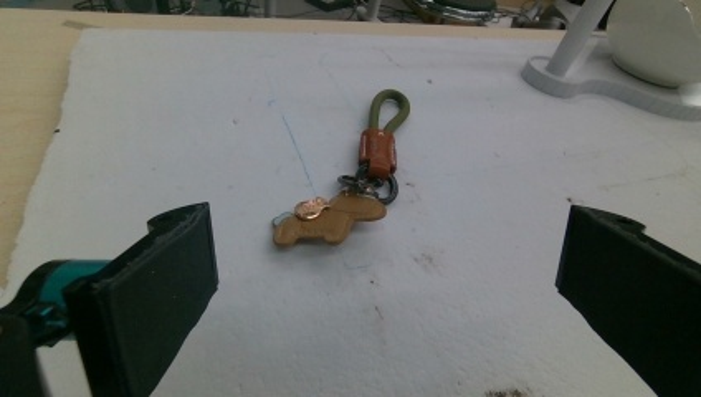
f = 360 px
Q1. which one closer to camera, pixel (437, 268) or pixel (435, 20)?
A1. Pixel (437, 268) is nearer the lens.

Q2. which one closer to camera, pixel (486, 267) or pixel (640, 22)?
A2. Pixel (486, 267) is nearer the lens.

Q3. which one closer to camera, pixel (351, 315) or pixel (369, 197)?
A3. Pixel (351, 315) is nearer the lens.

Q4. Estimate the distance from the camera to pixel (536, 291).
A4. The depth is 18.7 centimetres.

